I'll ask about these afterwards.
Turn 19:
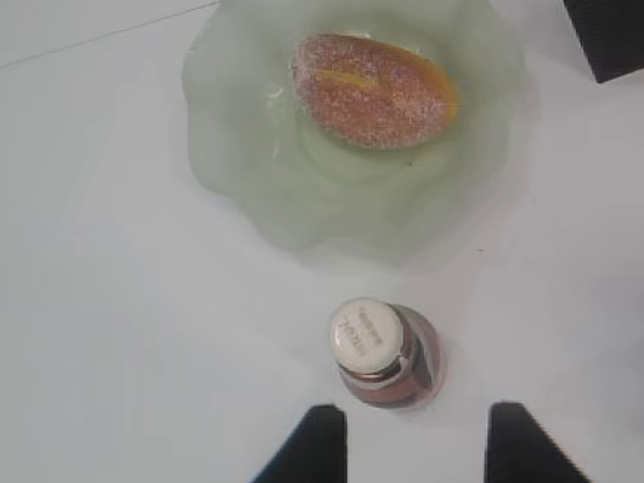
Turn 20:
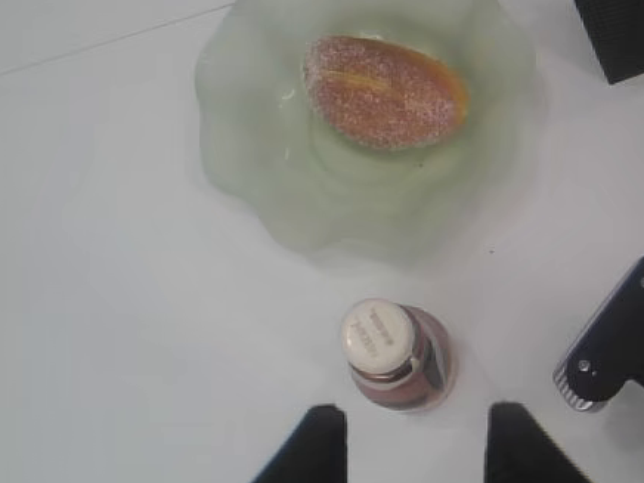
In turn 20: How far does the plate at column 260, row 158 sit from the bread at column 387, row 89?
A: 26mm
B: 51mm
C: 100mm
C: 100mm
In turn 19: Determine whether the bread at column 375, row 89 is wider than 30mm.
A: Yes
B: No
A: Yes
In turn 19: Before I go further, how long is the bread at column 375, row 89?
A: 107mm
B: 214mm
A: 107mm
